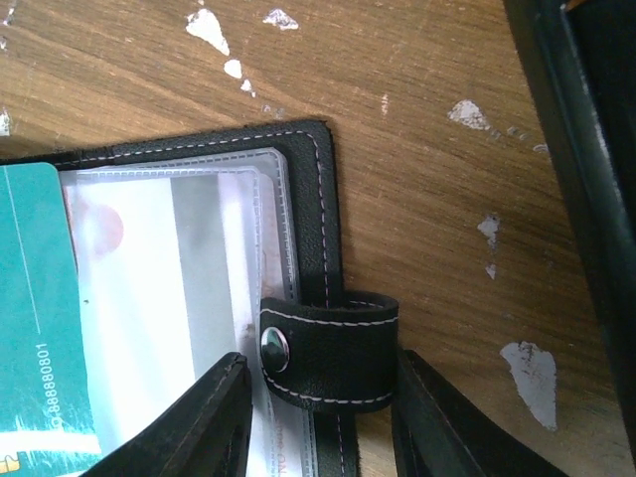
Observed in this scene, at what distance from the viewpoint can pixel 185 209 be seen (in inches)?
3.72

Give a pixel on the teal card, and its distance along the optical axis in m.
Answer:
[36,297], 0.104 m

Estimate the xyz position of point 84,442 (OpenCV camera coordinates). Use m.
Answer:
(-0.066, 0.057, 0.108)

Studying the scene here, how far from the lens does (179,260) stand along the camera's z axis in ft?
0.316

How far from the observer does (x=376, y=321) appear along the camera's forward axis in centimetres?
8.0

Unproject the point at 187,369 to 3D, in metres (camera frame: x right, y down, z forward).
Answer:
(-0.034, 0.033, 0.100)

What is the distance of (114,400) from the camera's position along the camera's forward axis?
10.6 cm

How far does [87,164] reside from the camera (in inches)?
4.09

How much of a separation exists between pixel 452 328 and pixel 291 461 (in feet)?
0.173

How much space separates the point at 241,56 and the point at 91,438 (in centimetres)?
11.1

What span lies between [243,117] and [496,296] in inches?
2.93

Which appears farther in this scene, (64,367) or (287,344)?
(64,367)

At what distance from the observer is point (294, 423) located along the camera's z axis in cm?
9.7

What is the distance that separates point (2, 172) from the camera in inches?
3.95

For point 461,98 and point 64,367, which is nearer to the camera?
point 461,98

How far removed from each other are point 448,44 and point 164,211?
77 millimetres

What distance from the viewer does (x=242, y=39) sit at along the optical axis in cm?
9.4
